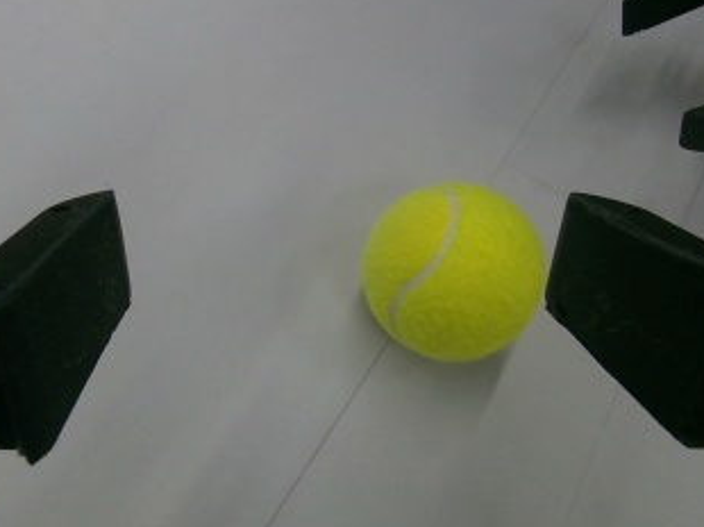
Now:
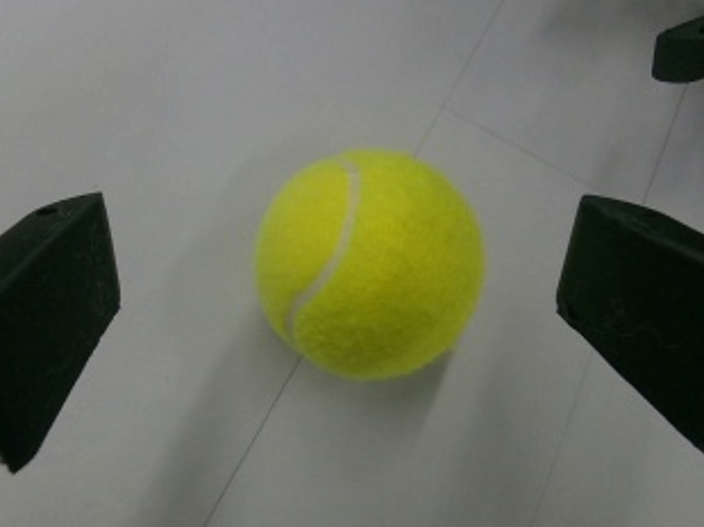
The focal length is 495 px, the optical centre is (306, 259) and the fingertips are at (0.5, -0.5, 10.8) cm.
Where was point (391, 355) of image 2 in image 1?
[474, 335]
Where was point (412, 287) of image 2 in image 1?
[495, 281]
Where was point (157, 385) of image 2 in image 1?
[265, 358]
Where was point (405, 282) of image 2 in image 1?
[491, 277]
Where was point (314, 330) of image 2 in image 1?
[417, 311]
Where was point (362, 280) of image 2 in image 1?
[459, 273]
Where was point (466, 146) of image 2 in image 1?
[523, 193]
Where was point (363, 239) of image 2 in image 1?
[461, 243]
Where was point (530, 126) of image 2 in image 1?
[577, 180]
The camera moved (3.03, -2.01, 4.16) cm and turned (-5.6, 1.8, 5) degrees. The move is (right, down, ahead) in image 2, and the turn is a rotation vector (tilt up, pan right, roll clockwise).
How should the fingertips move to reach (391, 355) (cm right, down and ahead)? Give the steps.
Match in image 1: (474, 335)
Lens distortion: small
Without the rotation = (474, 335) rotated by (5.6, -1.8, -5) degrees = (459, 272)
Disparity in y = 272 - 355 = -83 px
Pixels from centre = 272 - 259 = 13 px
Depth = (focal length * move down - pixels from centre * move ahead) / disparity = (495 * (-2.01) - 13 * 4.16) / (-83) = (-994.95 - 54.08) / (-83) = -1049.03 / (-83) = 12.6 cm
Right of the camera = (x - centre x) * depth / focal length = (391 - 306) * 12.6 / 495 = 2.2 cm
Down from the camera = (y - centre y) * depth / focal length = (355 - 259) * 12.6 / 495 = 2.4 cm
Offset = (right, down, depth) - fingertips = (2.2, 2.4, 12.6) - (0.5, -0.5, 10.8) = (1.7, 2.9, 1.8) cm
Would closing now pinch that exact spot? no
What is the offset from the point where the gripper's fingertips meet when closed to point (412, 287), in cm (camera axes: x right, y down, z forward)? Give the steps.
Match in image 1: (495, 281)
Lens distortion: small
Without the rotation = (495, 281) rotated by (5.6, -1.8, -5) degrees = (477, 217)
Disparity in y = 217 - 287 = -70 px
Pixels from centre = 217 - 259 = -42 px
Depth = (focal length * move down - pixels from centre * move ahead) / disparity = (495 * (-2.01) - (-42) * 4.16) / (-70) = (-994.95 - (-174.72)) / (-70) = -820.23 / (-70) = 11.7 cm
Right of the camera = (x - centre x) * depth / focal length = (412 - 306) * 11.7 / 495 = 2.5 cm
Down from the camera = (y - centre y) * depth / focal length = (287 - 259) * 11.7 / 495 = 0.7 cm
Offset = (right, down, depth) - fingertips = (2.5, 0.7, 11.7) - (0.5, -0.5, 10.8) = (2.0, 1.2, 0.9) cm
Would closing now pinch that exact spot? maybe
